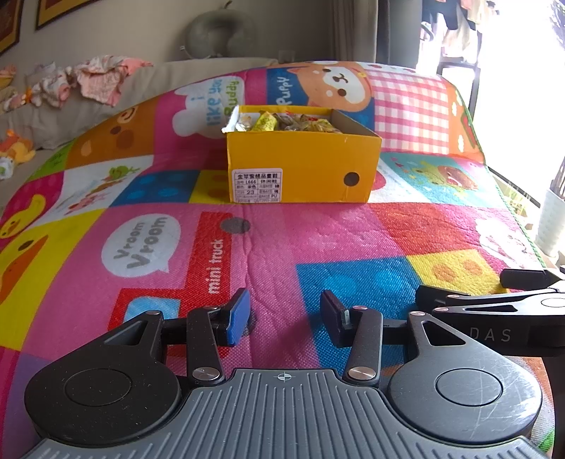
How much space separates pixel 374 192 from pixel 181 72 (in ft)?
3.262

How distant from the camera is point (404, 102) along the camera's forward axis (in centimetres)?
44.3

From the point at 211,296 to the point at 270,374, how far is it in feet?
0.379

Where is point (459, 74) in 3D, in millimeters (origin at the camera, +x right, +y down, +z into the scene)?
(1843, -1657, 1933)

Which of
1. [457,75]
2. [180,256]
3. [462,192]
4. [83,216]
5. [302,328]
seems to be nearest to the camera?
[302,328]

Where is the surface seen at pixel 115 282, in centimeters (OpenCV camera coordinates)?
(-12.2, 3.6, 16.2)

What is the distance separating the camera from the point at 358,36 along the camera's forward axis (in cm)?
67.1

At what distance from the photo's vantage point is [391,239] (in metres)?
0.238

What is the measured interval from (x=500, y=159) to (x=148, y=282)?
104.30 inches

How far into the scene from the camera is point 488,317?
93 millimetres

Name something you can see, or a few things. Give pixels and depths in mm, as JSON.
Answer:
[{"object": "play mat", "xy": [318, 240], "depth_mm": 231}, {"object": "yellow box", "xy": [300, 166], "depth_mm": 259}]

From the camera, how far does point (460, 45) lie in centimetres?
117.6

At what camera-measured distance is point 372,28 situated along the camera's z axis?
634mm

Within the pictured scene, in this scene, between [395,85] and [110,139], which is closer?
[110,139]

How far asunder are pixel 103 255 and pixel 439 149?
60.8 centimetres

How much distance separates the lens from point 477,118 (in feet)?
6.426

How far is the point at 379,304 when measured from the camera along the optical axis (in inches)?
6.79

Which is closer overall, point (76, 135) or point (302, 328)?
point (302, 328)
